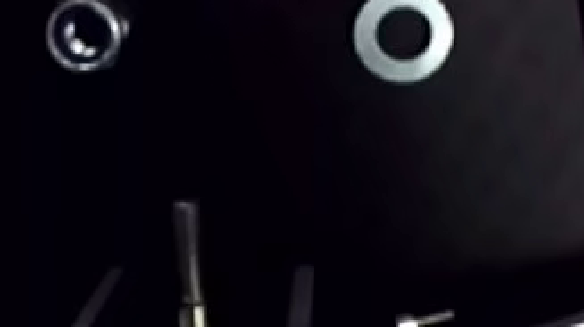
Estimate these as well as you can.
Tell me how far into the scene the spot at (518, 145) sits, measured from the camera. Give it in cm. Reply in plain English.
In camera coordinates, the spot at (518, 145) has a depth of 17.0cm.
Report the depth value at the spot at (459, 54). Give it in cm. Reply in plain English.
The spot at (459, 54) lies at roughly 16.2cm from the camera.
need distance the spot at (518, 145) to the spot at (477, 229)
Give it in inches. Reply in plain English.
The spot at (477, 229) lies at a distance from the spot at (518, 145) of about 1.0in.
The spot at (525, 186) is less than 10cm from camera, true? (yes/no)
no
